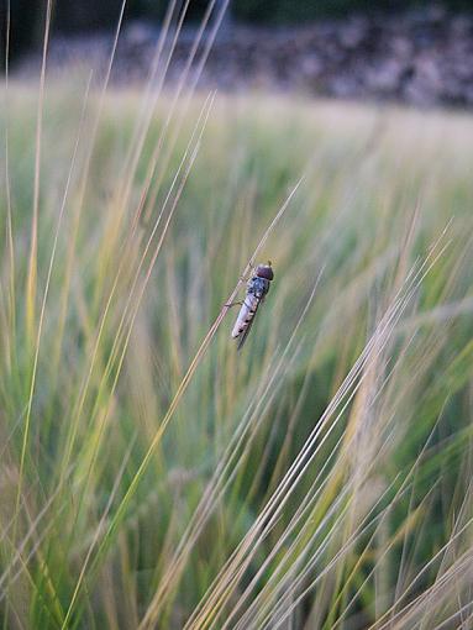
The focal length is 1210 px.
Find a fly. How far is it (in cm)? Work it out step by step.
Position in the image: (252, 302)
Edge pixels: (237, 348), (268, 262)
Apparent size = √((268 - 237)² + (348 - 262)²) = 91 px
True size ≈ 1.1 cm
Distance from the camera = focal length × true size / apparent size = 1210 × 1.1 / 91 = 14.6 cm
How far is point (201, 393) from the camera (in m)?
0.167
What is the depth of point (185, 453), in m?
0.152
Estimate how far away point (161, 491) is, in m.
0.145
